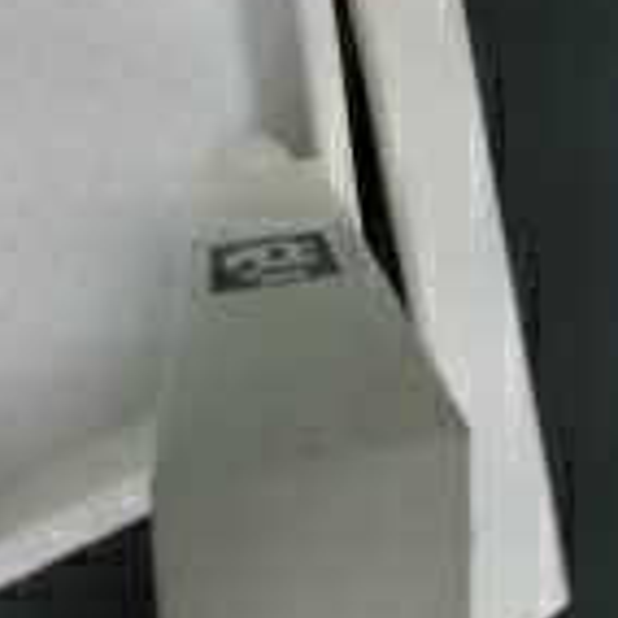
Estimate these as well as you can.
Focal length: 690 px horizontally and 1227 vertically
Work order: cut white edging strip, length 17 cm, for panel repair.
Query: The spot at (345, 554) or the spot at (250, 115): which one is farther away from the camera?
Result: spot at (250, 115)
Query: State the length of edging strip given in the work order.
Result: 17 cm
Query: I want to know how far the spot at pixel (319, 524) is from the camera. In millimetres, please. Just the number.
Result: 69
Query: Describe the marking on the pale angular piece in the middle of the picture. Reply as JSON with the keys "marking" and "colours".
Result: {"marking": "square-patterned fiducial tag", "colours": ["black", "white"]}
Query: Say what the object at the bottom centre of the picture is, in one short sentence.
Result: It is a pale grey, angular piece that narrows towards the top.
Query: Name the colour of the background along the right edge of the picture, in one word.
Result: Black
